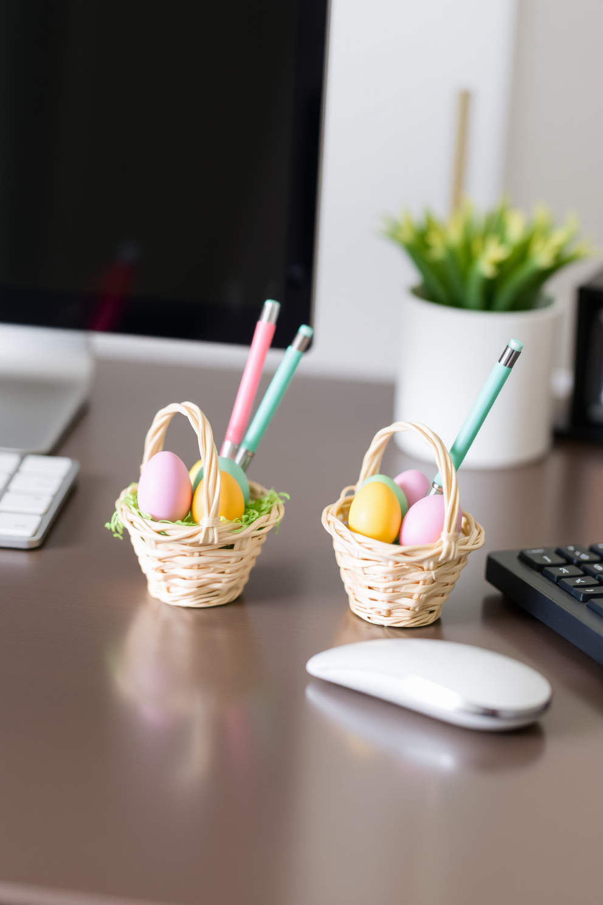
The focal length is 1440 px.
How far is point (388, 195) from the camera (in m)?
1.25
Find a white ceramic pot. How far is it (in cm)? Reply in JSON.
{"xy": [464, 372], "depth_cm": 92.1}
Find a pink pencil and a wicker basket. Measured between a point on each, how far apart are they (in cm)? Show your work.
Pink pencil: at (250, 377), depth ≈ 74.4 cm
Wicker basket: at (395, 565), depth ≈ 68.5 cm
Gap in the image plane ≈ 11.7 cm
Depth gap = 74.4 − 68.5 = 5.9 cm
Straight-line distance = √(gap in the image plane² + depth gap²) = √(11.7² + 5.9²) = 13.1 cm
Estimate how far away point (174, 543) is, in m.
0.69
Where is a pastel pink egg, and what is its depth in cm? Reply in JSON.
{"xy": [165, 488], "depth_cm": 70.1}
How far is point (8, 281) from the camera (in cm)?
90.6
